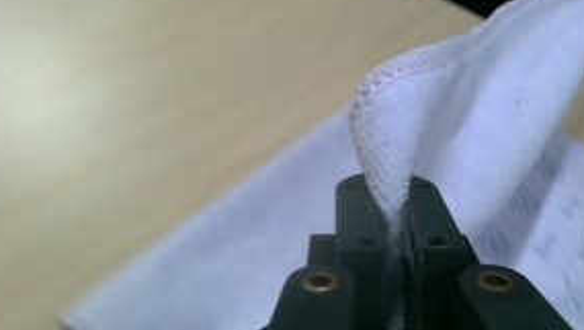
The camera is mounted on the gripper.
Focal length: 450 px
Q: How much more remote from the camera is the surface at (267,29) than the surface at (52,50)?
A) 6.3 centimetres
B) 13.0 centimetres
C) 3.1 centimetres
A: A) 6.3 centimetres
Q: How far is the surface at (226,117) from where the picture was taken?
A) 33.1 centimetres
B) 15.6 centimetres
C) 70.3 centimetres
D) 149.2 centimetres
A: A) 33.1 centimetres
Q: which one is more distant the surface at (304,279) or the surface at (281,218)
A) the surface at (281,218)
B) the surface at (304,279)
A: A) the surface at (281,218)
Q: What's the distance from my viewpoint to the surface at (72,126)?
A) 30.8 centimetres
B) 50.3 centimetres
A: A) 30.8 centimetres
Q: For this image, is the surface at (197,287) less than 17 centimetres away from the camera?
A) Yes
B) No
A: B) No
